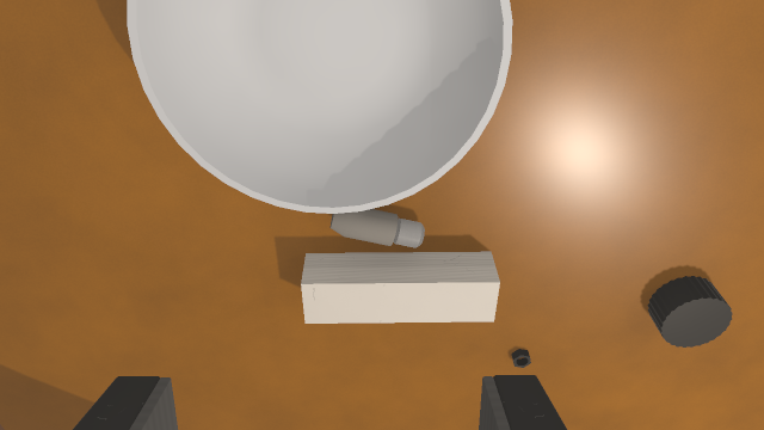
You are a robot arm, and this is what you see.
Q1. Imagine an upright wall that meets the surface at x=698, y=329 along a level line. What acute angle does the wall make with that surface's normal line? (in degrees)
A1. 0°.

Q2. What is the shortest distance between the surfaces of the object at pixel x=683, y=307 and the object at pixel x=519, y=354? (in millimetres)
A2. 68 millimetres.

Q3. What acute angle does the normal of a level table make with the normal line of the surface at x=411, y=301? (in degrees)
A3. 0°.

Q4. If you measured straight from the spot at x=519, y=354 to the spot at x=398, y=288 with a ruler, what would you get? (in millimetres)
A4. 99 millimetres.

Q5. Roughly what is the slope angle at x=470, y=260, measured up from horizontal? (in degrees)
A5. 90°.

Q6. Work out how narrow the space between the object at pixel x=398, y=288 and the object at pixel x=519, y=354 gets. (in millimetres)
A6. 50 millimetres.

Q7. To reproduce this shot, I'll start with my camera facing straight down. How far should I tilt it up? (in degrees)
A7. 34°.

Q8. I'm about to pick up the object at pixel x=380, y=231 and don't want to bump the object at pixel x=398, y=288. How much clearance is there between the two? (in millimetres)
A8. 10 millimetres.

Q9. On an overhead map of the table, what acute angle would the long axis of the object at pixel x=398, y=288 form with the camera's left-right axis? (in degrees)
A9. 0°.

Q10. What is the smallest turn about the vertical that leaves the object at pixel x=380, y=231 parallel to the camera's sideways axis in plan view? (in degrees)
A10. 15°.

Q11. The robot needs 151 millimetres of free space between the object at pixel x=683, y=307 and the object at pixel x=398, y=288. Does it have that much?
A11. No.

